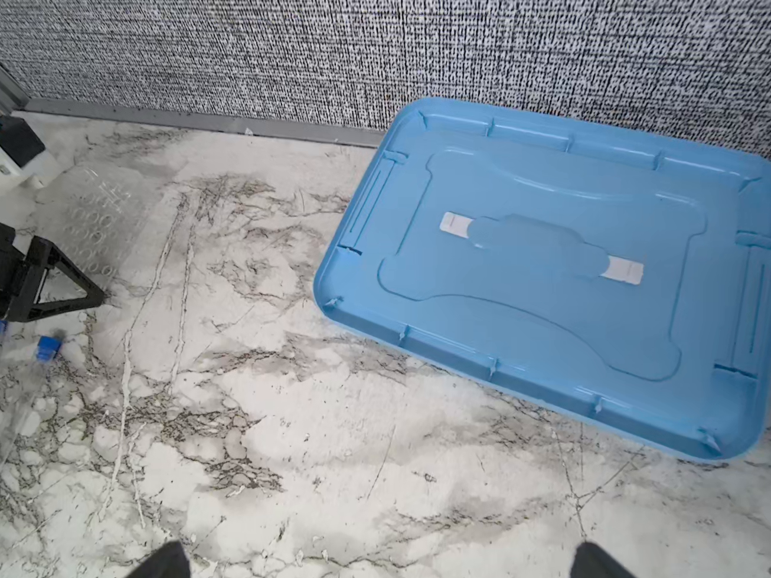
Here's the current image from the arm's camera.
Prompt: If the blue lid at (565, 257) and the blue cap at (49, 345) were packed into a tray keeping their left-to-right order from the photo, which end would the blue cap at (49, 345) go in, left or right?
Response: left

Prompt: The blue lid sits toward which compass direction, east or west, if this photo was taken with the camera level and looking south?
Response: west

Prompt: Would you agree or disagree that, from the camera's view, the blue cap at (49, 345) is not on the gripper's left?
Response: disagree

